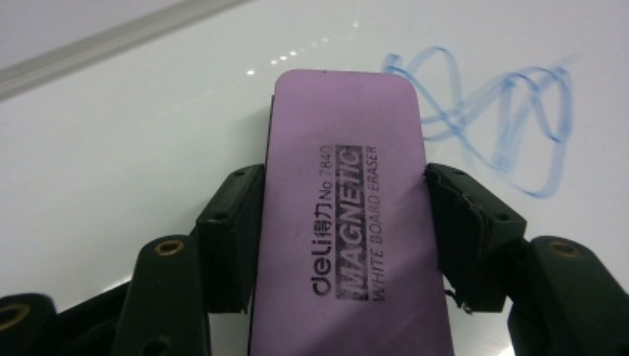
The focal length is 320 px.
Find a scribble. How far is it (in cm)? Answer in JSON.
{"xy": [533, 79], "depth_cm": 15.6}
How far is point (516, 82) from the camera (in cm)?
15.5
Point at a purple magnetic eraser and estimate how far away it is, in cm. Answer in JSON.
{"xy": [350, 300], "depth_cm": 7.6}
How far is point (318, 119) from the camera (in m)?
0.096
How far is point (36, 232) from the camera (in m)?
0.116
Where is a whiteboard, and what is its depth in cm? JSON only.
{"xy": [128, 137], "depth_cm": 13.4}
